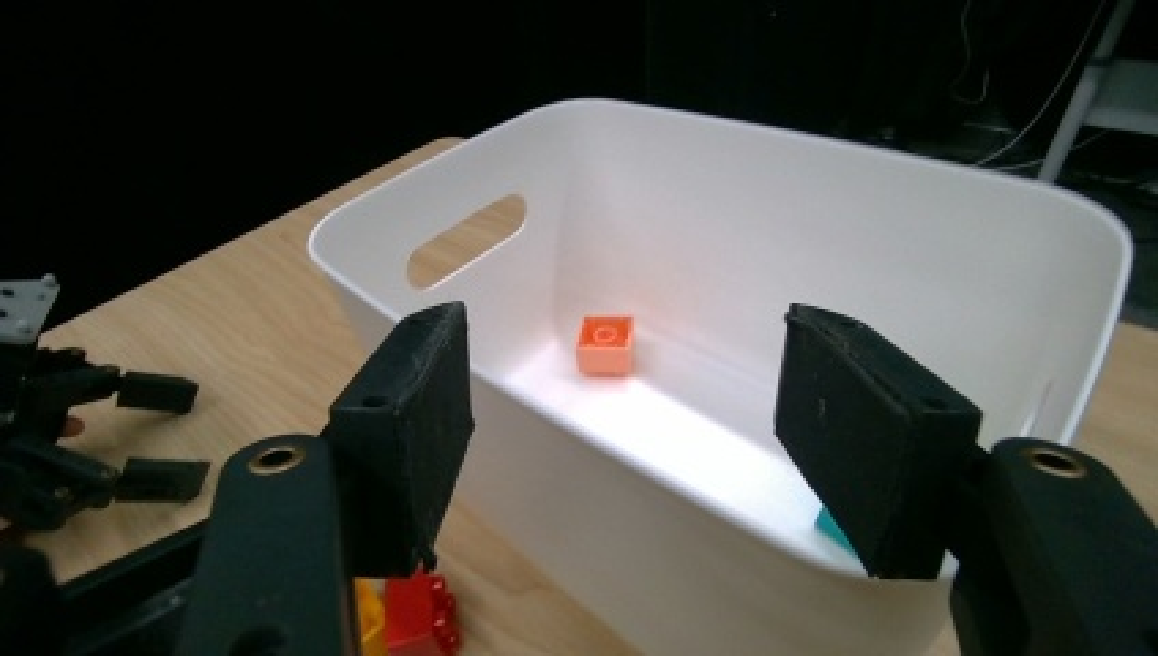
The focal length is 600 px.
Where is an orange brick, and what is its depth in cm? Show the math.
Pixel: (607, 343)
Edges: (604, 315), (604, 375)
Size in pixels = 375 - 315 = 60 px
True size ≈ 3.7 cm
Distance = focal length · true size / size in pixels = 600 · 3.7 / 60 = 37.0 cm
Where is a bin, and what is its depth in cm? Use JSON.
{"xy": [711, 151], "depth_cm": 29.0}
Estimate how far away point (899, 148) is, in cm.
193.2
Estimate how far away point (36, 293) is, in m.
0.294
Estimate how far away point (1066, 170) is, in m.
1.771
